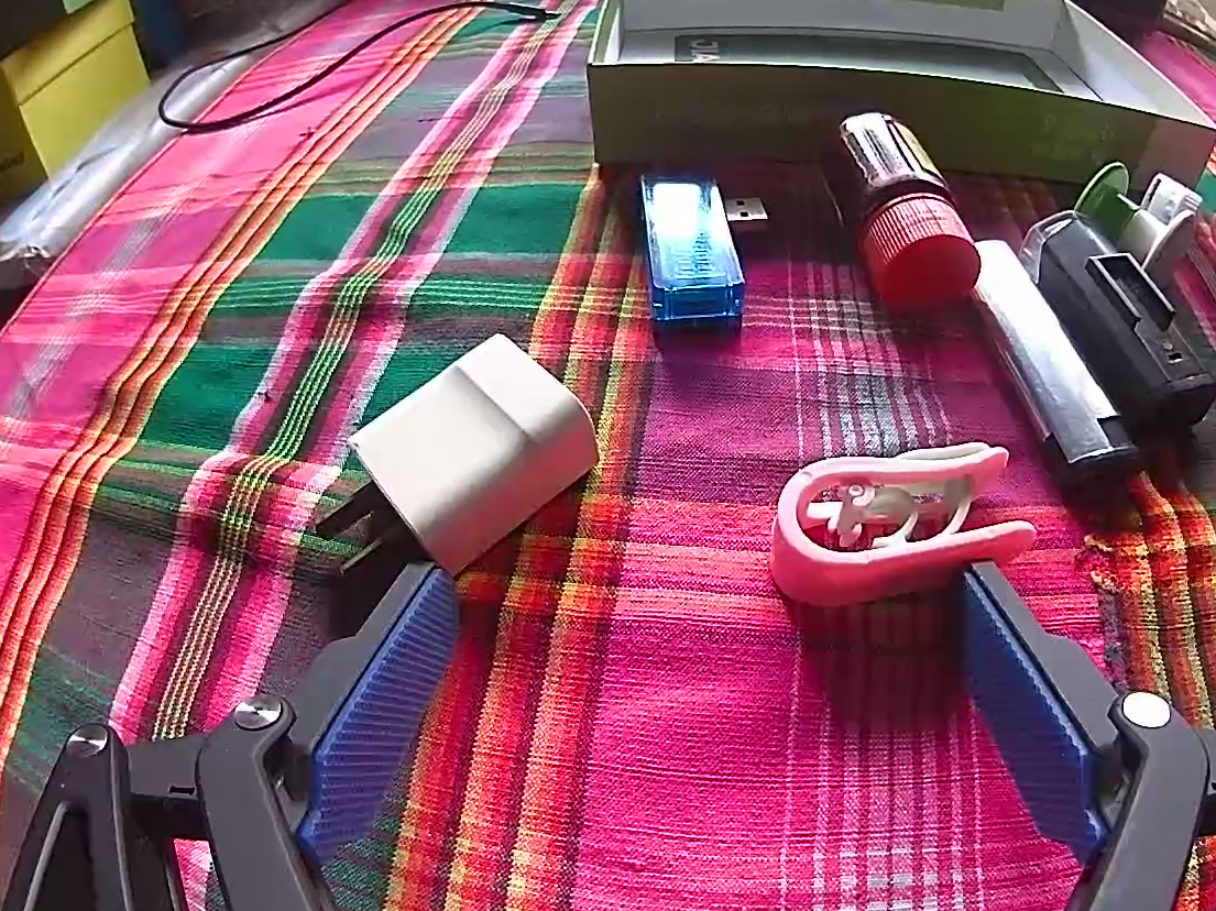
In the actual world, the green box at column 1043, row 108 is how far from the pink clip at column 842, row 550? Approximately 179 millimeters
For this image, determine the depth of the red-capped bottle. Approximately 150 millimeters
Does a 10 millimeters opening suffice to grasp the blue USB stick at column 696, row 272 across its width? Return a boolean. False
Checking: how far is the green box at column 1043, row 108 from my camera right now? Approximately 200 millimeters
Which is closer: the pink clip at column 842, row 550, the blue USB stick at column 696, row 272? The pink clip
